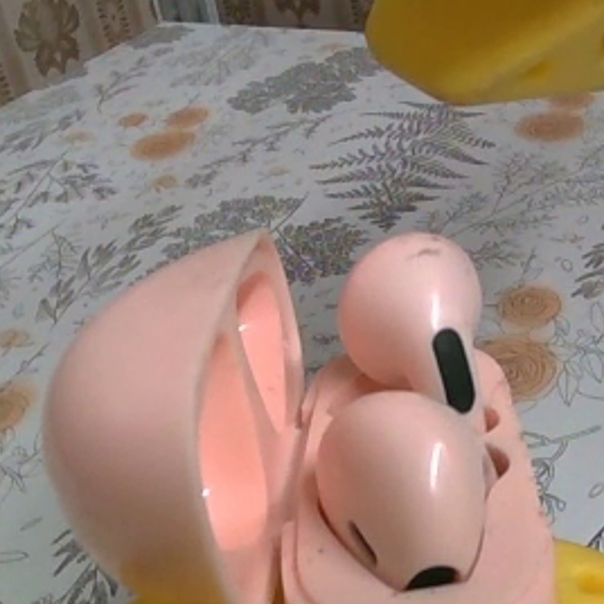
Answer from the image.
Operator: After turning this image 90 degrees to the left, is the seated earbud located at (397, 456) in the top or bottom half?
A) top B) bottom
Robot: A
Operator: To blur out the part of the coral-pink charging case located at (183, 411) for privacy, which half of the image can stay sharp, left or right?
A) right B) left
Robot: A
Operator: Within the frame, could more equal-width items be lined up side by side to the left of the coral-pink charging case located at (183, 411) than to its right?
A) yes B) no
Robot: B
Operator: Compared with the spot now at the image centre, does the seated earbud located at (397, 456) slip out of the picture later or earlier when the camera turns left?
A) earlier B) later
Robot: A
